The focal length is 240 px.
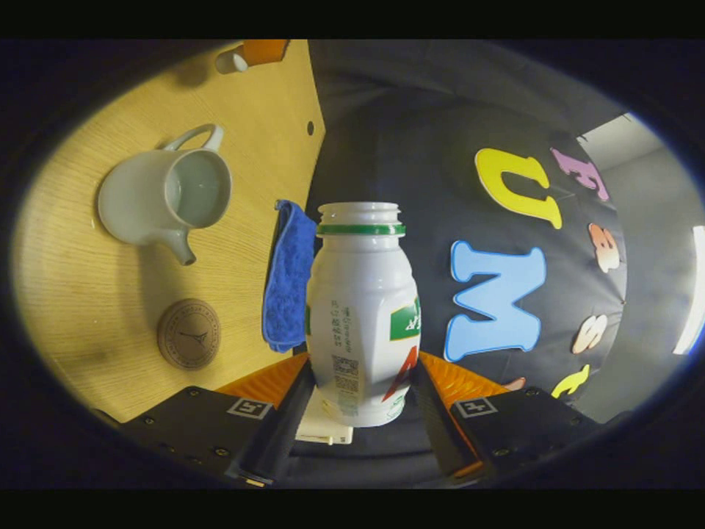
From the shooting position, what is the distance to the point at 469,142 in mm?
571

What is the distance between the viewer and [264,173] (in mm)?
275

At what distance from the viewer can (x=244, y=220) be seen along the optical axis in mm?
247

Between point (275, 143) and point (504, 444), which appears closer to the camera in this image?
point (504, 444)

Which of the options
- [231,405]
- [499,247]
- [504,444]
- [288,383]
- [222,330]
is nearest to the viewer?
[504,444]

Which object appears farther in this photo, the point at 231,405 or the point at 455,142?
the point at 455,142

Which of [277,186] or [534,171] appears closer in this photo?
[277,186]

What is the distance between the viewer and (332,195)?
55.1 cm

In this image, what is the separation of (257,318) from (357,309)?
0.752 feet

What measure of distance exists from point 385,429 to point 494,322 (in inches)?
14.34

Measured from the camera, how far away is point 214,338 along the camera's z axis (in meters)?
0.19

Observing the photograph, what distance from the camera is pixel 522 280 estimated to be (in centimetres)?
46.0

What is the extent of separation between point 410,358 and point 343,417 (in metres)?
0.06

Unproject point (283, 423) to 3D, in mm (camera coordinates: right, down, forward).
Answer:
(-27, 67, 70)

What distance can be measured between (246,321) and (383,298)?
0.22m

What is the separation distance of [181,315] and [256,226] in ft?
0.52

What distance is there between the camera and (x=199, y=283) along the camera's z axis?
17.8 cm

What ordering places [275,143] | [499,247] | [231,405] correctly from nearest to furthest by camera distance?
[231,405]
[275,143]
[499,247]

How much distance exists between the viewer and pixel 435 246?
508mm

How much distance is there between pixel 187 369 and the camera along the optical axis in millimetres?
144

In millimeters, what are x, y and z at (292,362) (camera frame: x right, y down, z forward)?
(-34, 61, 122)

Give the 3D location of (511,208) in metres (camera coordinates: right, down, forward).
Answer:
(0.406, -0.176, 0.512)

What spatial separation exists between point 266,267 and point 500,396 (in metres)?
0.30
